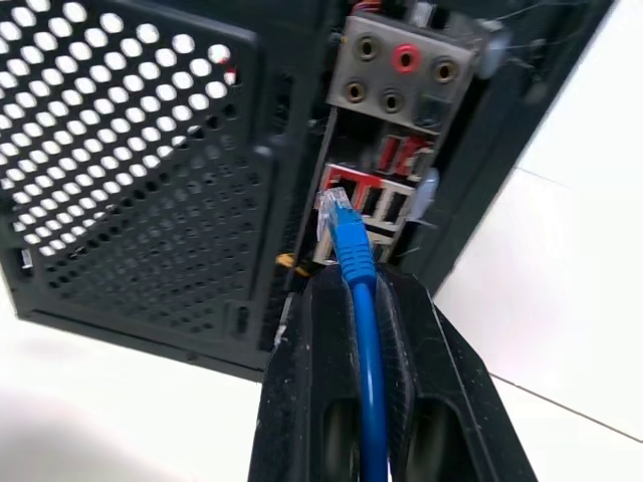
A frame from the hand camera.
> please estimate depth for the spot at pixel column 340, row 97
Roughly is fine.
I'd say 12cm.
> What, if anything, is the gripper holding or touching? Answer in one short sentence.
The gripper is holding a blue network cable.
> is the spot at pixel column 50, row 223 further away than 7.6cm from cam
yes
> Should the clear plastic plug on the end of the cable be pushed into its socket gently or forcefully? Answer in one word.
Gently
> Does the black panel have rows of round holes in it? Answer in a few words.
Yes, it does.
